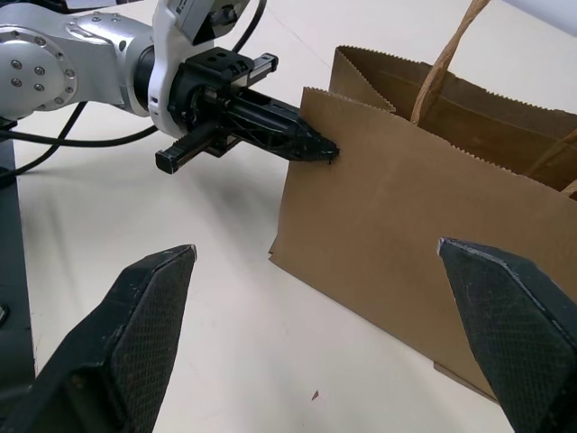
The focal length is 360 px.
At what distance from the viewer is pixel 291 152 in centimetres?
20.8

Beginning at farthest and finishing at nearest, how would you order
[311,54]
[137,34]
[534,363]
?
1. [311,54]
2. [137,34]
3. [534,363]

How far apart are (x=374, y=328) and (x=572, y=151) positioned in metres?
0.167

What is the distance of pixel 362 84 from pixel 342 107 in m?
0.029

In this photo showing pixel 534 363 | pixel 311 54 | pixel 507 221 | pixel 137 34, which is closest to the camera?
pixel 534 363

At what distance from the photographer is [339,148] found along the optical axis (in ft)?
0.657

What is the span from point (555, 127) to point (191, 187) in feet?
0.894

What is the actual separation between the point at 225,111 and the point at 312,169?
62 mm

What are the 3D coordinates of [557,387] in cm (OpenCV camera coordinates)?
(4.7, 2.9, 6.0)

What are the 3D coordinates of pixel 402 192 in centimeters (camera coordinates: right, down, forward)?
(6.3, -1.2, 18.9)

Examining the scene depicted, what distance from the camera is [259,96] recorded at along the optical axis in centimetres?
22.0

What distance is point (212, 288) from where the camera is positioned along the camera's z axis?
0.274 m

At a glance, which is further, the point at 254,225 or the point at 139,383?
the point at 254,225

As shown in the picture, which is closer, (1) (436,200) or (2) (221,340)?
(1) (436,200)

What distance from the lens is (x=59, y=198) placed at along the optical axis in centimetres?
31.4

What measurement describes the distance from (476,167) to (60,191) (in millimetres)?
327

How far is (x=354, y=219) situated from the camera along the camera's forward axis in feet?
0.714

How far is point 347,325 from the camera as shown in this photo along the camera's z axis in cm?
26.2

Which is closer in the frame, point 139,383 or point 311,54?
point 139,383

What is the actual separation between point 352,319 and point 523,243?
13.5 centimetres

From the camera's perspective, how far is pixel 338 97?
0.609 ft

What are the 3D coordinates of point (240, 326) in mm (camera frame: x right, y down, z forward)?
(-31, 80, 259)

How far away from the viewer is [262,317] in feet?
0.864
